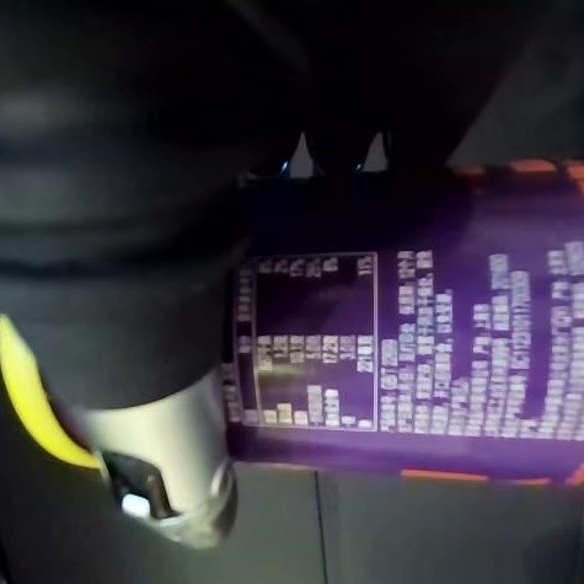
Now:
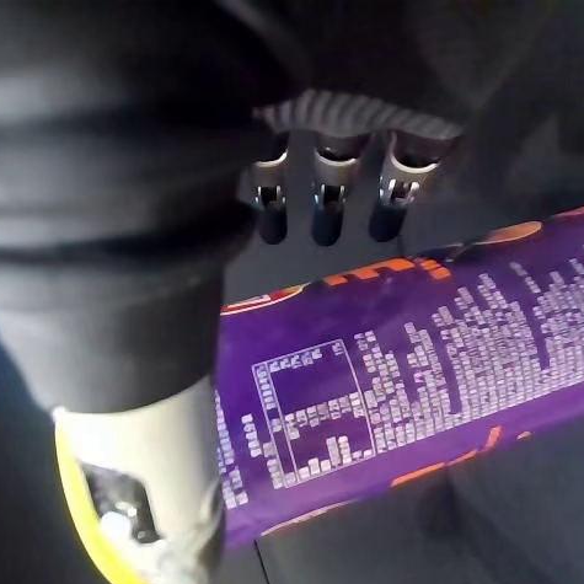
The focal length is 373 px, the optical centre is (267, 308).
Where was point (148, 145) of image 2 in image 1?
on the gripper
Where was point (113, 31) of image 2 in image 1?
on the gripper
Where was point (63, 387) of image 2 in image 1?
on the gripper
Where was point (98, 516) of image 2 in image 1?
on the gripper
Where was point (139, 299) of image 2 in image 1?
on the gripper
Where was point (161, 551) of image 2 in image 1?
moved
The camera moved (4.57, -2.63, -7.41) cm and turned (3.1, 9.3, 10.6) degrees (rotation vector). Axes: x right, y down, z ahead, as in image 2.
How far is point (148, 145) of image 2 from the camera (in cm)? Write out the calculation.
Match in image 1: it moves with the camera, so can't triangulate
Depth ≈ 4.3 cm
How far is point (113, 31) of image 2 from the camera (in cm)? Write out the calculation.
Match in image 1: it moves with the camera, so can't triangulate
Depth ≈ 3.9 cm
